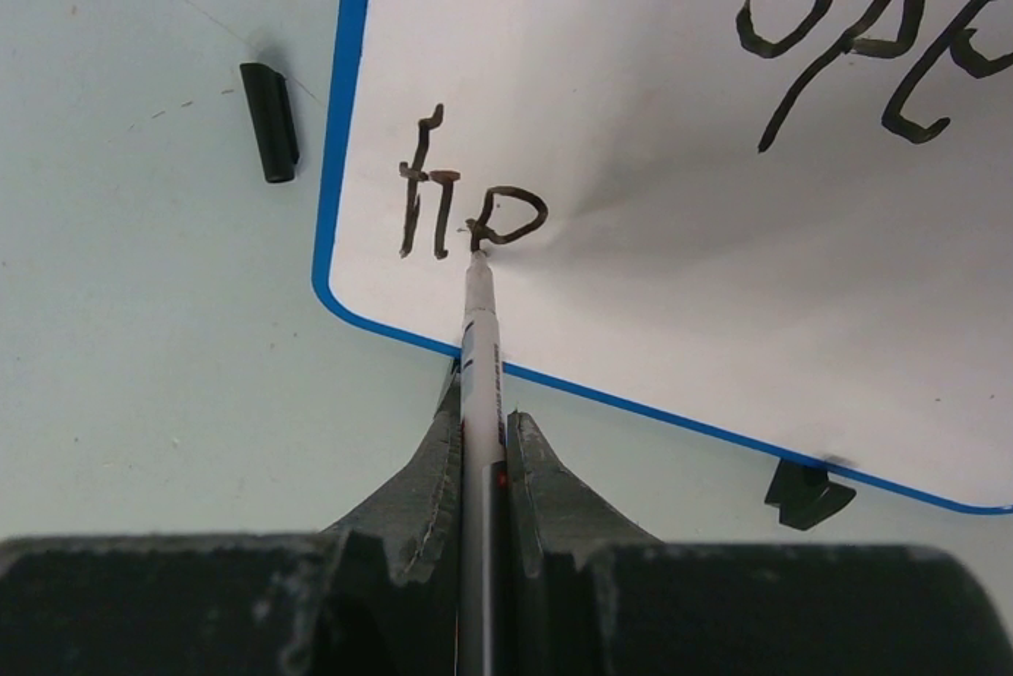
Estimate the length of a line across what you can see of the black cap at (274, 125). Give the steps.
Real span ≈ 4.3 cm
Edge pixels: (259, 62), (287, 180)
Span in pixels = √((287 - 259)² + (180 - 62)²) = 121 px
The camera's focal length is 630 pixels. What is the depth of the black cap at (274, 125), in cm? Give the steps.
Depth = focal length × real span / span in pixels = 630 × 4.3 / 121 = 22.4 cm
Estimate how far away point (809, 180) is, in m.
0.15
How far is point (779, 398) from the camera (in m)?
0.23
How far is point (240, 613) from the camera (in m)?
0.03
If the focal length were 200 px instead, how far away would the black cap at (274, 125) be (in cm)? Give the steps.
Depth = focal length × real span / span in pixels = 200 × 4.3 / 121 = 7.1 cm
